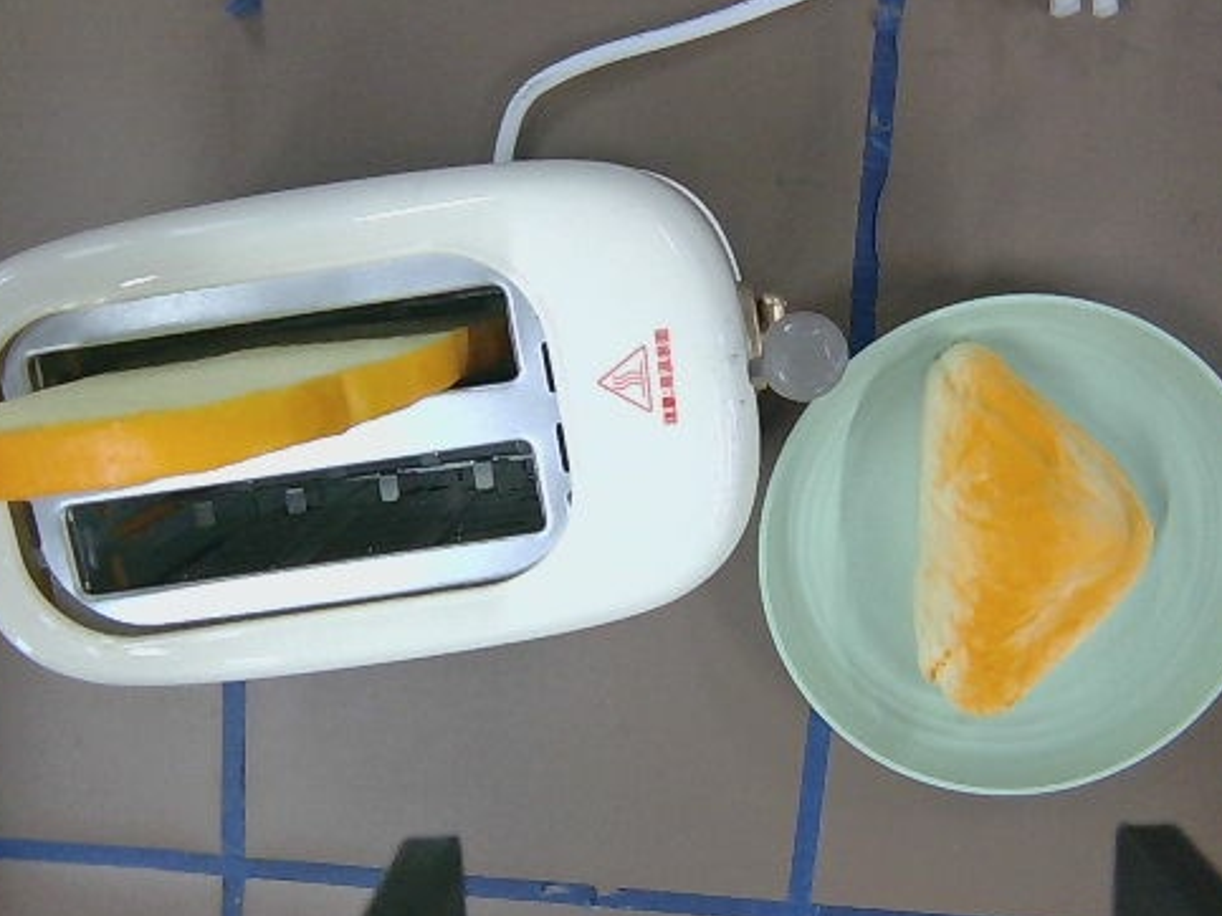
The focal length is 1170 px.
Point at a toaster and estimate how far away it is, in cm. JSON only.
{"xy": [570, 489], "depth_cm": 31.2}
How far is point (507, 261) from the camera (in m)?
0.299
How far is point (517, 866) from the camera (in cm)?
49.9
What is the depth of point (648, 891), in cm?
50.0
